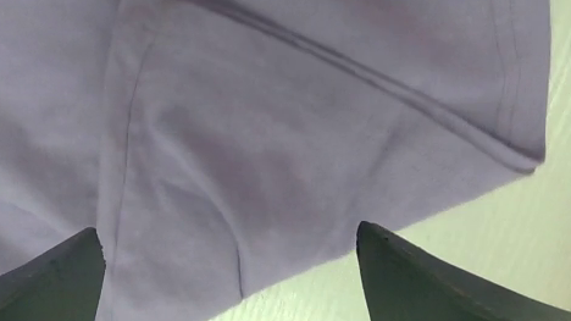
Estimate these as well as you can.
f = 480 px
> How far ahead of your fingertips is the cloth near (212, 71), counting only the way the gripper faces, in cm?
The cloth near (212, 71): 7.8 centimeters.
